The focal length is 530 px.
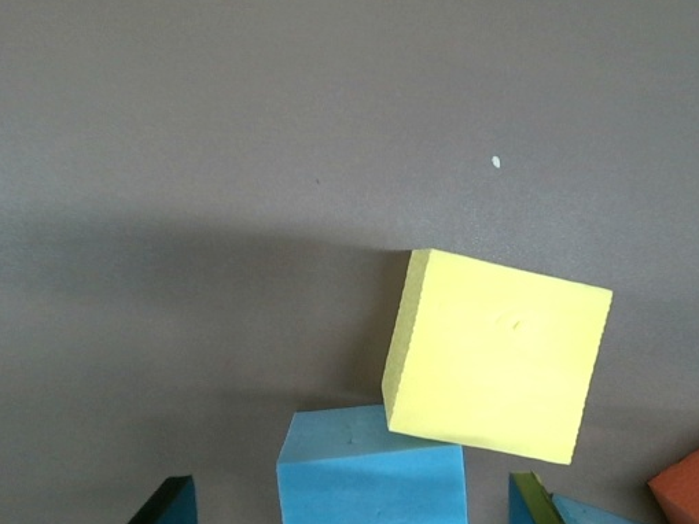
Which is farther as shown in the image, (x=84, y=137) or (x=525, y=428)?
(x=84, y=137)

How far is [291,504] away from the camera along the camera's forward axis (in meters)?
0.169

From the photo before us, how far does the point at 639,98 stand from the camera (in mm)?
222

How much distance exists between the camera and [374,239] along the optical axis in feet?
0.732

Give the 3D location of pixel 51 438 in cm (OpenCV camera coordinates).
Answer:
(-12.4, 7.4, 22.6)

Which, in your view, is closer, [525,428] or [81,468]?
[525,428]

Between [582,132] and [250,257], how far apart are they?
0.492ft

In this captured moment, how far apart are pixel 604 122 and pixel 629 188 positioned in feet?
0.099

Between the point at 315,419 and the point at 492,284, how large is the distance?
0.316ft

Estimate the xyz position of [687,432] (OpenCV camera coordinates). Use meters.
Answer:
(0.151, 0.076, 0.221)

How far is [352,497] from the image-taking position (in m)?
0.168

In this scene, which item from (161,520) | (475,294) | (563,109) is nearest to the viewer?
(161,520)

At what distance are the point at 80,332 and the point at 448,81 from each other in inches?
7.28

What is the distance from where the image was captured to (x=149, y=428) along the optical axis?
22.5cm

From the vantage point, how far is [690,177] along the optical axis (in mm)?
221

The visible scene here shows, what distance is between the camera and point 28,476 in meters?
0.226

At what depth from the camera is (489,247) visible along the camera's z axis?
22.2 centimetres

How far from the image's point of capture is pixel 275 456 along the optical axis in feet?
0.738

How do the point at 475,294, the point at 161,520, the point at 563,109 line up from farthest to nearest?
the point at 563,109 → the point at 475,294 → the point at 161,520

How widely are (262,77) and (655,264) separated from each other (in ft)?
0.606

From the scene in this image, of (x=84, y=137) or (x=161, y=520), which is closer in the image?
(x=161, y=520)

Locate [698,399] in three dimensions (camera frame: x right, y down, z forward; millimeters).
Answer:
(155, 61, 221)

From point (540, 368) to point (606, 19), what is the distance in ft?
0.512
